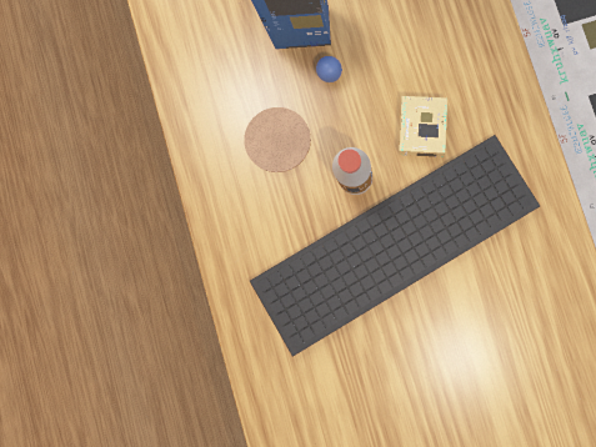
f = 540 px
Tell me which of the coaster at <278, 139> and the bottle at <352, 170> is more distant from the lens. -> The coaster
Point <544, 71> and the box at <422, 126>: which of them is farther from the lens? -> Point <544, 71>
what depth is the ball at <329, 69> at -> 820 mm
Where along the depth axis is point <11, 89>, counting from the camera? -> 839 mm
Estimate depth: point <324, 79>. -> 833 mm
